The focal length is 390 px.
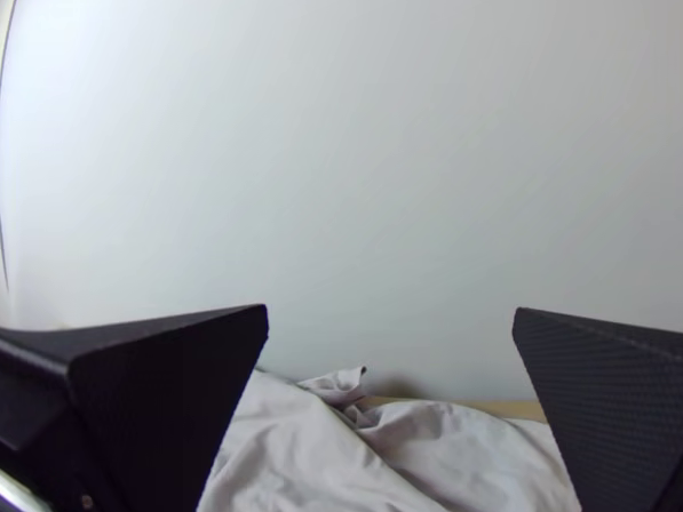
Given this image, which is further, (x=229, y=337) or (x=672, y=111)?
(x=672, y=111)

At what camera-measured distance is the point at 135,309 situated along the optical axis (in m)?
0.716

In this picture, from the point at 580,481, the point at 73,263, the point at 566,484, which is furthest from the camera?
the point at 73,263

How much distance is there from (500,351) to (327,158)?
1.258ft

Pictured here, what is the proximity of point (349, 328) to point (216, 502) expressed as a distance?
0.331m

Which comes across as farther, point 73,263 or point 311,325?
point 73,263

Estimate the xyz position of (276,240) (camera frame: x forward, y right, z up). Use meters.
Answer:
(0.595, -0.100, 0.023)

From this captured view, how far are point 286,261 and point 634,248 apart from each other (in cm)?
52.6

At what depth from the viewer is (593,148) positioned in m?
0.441

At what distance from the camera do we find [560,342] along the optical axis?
0.078 meters

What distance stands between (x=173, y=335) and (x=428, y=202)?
48.5cm

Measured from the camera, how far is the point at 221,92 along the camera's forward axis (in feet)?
1.828

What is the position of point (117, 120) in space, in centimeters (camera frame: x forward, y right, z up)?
(62.2, -43.1, 23.9)

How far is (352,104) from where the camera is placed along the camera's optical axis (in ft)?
1.683

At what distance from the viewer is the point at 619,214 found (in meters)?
0.453

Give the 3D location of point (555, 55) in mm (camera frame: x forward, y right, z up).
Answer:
(419, 282, 267)

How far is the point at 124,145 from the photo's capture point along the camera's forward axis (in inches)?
24.80

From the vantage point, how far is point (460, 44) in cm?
45.1

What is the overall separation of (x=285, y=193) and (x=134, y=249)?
34.4 centimetres

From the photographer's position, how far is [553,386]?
0.267 ft

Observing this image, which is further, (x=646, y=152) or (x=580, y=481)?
(x=646, y=152)

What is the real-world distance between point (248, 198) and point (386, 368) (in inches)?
13.31

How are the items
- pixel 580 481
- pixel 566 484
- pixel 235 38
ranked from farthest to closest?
pixel 235 38, pixel 566 484, pixel 580 481
